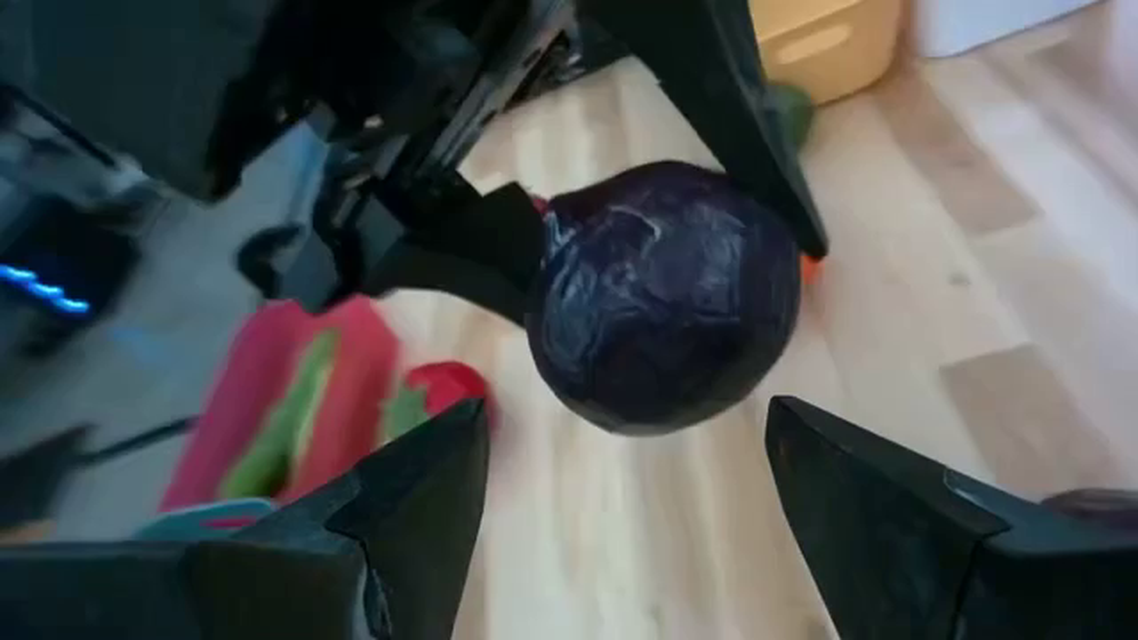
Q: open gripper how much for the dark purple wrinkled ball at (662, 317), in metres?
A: ~0.05 m.
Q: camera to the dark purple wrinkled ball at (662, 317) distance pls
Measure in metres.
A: ~0.11 m.
